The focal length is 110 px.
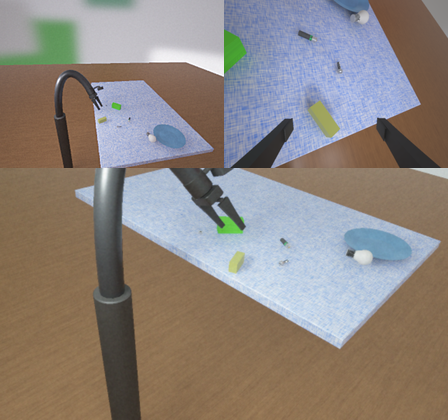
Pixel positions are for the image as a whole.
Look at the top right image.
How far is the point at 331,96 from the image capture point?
0.906 ft

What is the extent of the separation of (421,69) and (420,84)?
0.379 m

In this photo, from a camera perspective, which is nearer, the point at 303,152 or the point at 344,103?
the point at 303,152

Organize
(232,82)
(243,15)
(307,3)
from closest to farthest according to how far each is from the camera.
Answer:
(232,82) < (243,15) < (307,3)

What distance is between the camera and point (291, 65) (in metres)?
0.266

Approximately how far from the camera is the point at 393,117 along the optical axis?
1376 mm

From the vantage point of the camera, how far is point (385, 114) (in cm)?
32.0

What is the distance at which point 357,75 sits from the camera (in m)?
0.334

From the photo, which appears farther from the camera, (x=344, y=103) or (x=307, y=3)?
(x=307, y=3)

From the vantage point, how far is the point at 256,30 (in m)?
0.264

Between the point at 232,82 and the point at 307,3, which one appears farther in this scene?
the point at 307,3

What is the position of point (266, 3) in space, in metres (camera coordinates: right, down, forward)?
(-0.189, -0.219, 0.304)

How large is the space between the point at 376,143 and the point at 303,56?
1219 mm

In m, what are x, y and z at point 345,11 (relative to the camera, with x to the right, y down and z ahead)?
(0.037, -0.284, 0.433)

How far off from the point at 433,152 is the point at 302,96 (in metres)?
1.936

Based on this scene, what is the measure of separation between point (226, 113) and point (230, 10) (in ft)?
0.779

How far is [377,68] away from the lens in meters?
0.380

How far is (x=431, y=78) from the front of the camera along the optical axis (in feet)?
6.784

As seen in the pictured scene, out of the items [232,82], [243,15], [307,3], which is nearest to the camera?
[232,82]

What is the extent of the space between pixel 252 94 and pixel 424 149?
187.2 cm

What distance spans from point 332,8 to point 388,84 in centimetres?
33.9

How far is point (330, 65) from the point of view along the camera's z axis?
1.017 ft

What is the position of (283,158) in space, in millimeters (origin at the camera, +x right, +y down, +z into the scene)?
(-92, 131, 197)
